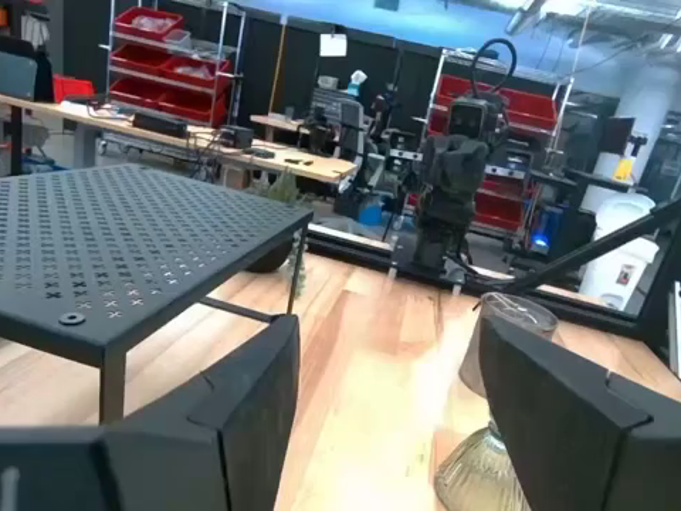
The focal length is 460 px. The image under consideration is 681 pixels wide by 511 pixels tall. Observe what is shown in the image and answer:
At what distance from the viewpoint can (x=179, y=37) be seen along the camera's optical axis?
11.215ft

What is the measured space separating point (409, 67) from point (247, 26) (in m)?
1.374

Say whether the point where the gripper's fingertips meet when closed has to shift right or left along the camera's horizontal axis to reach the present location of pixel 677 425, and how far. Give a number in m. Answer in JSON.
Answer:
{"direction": "right", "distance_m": 0.029}

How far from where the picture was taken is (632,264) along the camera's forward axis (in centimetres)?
344.6

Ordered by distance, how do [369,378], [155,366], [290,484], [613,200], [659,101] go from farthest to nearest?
[659,101]
[613,200]
[369,378]
[155,366]
[290,484]

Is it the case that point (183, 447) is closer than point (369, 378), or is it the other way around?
point (183, 447)

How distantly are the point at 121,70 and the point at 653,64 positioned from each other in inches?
167.39

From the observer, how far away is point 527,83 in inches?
157.42

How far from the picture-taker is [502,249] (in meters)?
4.085

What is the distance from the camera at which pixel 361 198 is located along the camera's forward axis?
252.7 cm

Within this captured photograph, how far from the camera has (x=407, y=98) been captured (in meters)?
3.890

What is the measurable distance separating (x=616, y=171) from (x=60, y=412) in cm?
394.0

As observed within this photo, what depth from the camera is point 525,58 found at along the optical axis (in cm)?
404.9

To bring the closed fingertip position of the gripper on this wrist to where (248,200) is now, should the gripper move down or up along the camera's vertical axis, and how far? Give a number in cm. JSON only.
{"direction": "up", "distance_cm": 7.4}

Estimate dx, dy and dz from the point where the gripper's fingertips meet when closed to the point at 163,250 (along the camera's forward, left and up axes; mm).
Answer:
(177, 122, 23)

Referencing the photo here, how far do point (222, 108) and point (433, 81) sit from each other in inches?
69.30

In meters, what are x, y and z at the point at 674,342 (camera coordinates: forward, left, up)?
(0.646, -0.484, -0.126)

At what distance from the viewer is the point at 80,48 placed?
314.9cm

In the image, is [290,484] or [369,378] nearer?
[290,484]

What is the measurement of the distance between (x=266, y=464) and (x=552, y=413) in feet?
0.159

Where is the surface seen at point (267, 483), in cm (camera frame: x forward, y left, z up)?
(7.9, 1.3, -3.9)

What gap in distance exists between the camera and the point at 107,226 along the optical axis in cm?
30.6

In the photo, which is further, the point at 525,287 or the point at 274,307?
the point at 525,287

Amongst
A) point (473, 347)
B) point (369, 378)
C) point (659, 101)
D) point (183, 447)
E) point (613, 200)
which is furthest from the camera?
point (659, 101)

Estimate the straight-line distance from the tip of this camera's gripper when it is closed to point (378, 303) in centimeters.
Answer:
53.4

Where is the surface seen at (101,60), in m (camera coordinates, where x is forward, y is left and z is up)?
(3.278, 1.692, 1.380)

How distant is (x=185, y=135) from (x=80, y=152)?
0.774m
